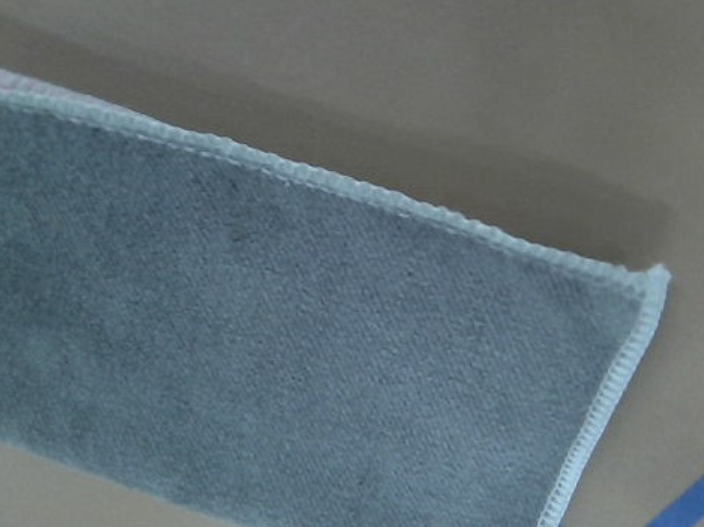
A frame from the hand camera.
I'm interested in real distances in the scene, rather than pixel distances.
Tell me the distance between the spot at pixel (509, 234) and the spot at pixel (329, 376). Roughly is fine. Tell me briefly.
approx 64 millimetres
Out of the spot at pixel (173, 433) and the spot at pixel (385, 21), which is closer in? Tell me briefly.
It's the spot at pixel (385, 21).
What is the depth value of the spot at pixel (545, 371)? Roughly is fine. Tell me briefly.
Estimated at 185 millimetres.
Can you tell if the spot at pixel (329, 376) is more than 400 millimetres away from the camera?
No
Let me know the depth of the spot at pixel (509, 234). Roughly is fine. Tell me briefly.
It's about 185 millimetres away.
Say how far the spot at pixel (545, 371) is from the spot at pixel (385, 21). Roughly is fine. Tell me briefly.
It's about 100 millimetres.
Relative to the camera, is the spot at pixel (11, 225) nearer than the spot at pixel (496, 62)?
No
